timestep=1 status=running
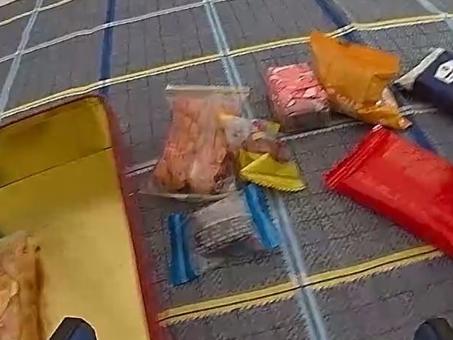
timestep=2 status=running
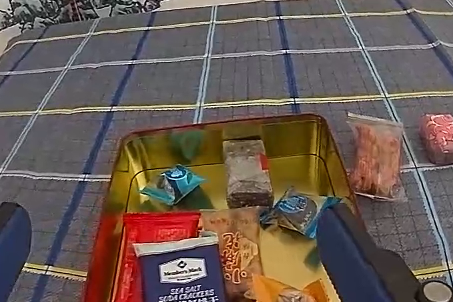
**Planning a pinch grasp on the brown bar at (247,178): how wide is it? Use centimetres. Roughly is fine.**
3 centimeters

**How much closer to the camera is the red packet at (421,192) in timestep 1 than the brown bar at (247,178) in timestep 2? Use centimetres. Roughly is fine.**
7 centimeters

